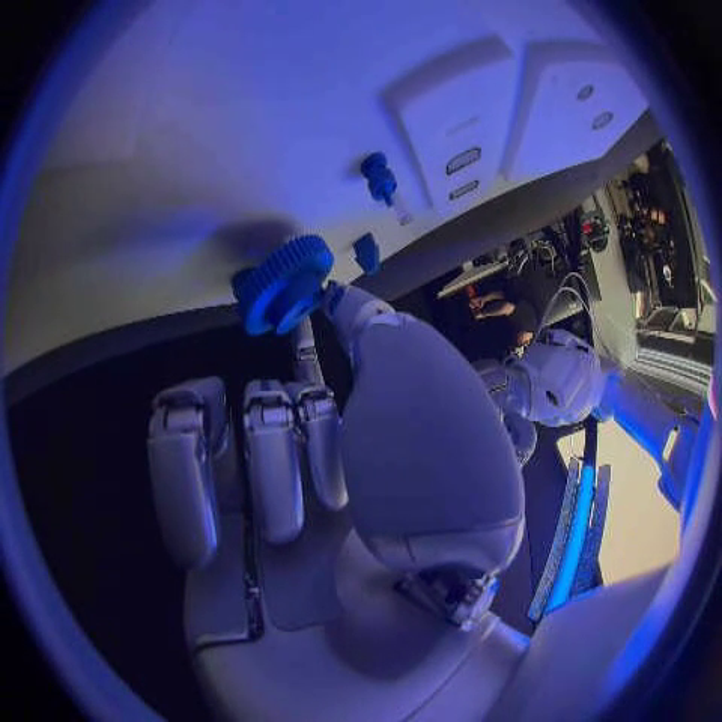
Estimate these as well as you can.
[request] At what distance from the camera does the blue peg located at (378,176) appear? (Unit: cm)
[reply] 8.1
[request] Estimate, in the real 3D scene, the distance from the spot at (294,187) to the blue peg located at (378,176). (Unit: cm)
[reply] 4.0
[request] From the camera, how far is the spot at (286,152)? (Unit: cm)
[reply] 6.0
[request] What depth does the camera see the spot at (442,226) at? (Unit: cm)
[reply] 19.5
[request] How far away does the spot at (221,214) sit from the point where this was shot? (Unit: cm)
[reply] 7.1
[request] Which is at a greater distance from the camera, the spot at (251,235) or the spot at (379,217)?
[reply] spot at (379,217)
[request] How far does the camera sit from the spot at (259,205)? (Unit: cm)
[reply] 7.9
